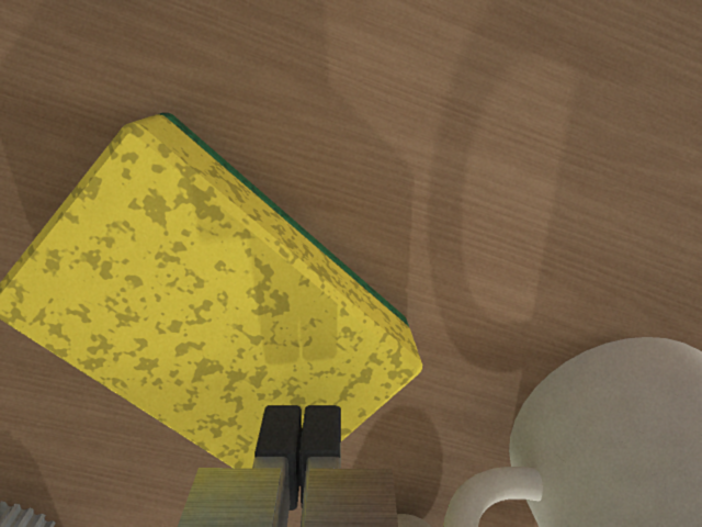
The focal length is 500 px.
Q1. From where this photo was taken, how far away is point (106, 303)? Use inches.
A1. 4.9 inches.

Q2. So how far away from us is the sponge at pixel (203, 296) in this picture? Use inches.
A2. 4.9 inches.

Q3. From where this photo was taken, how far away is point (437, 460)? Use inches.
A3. 7.4 inches.

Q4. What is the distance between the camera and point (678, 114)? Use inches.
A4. 5.7 inches.

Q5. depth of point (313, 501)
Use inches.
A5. 3.9 inches.

